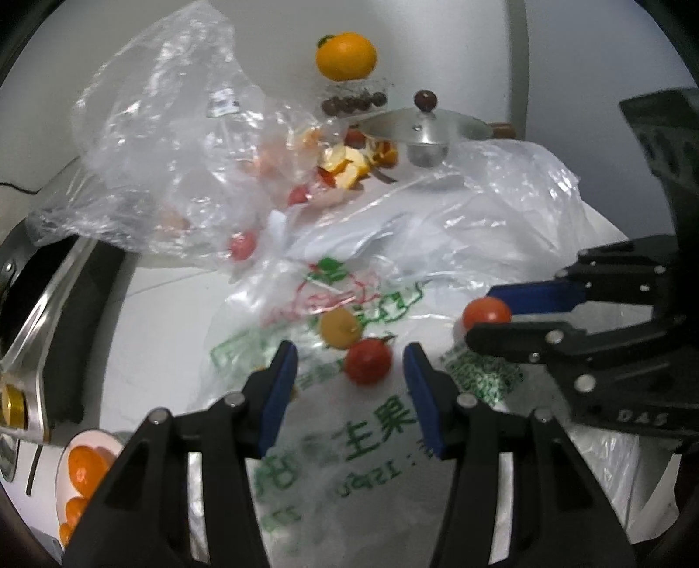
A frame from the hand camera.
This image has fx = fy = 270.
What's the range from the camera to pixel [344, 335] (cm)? 16.1
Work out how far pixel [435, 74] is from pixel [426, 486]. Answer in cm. 71.5
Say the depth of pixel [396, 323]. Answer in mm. 180
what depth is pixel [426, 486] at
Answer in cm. 10.7
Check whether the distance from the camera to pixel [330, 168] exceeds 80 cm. no
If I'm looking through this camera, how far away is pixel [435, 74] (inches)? 18.2
